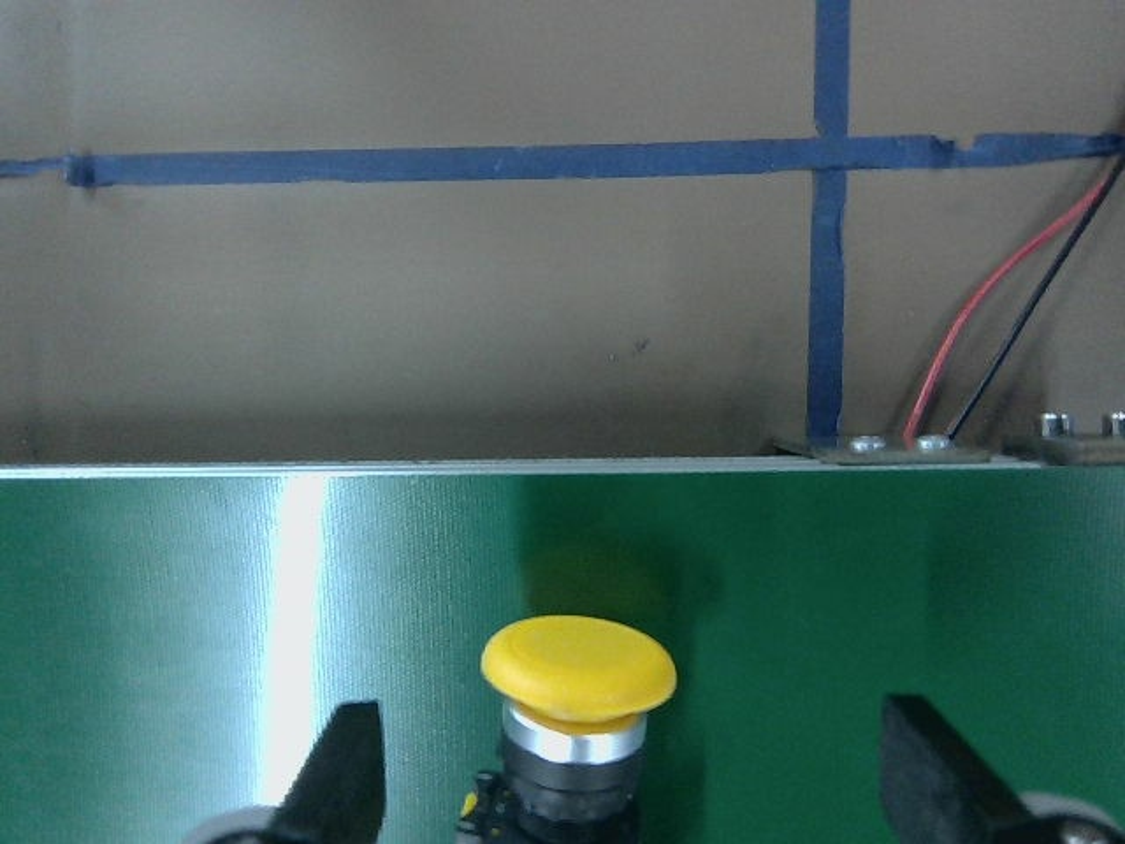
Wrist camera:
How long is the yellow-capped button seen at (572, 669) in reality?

1.6 in

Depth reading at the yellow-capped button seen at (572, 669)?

6.5 in

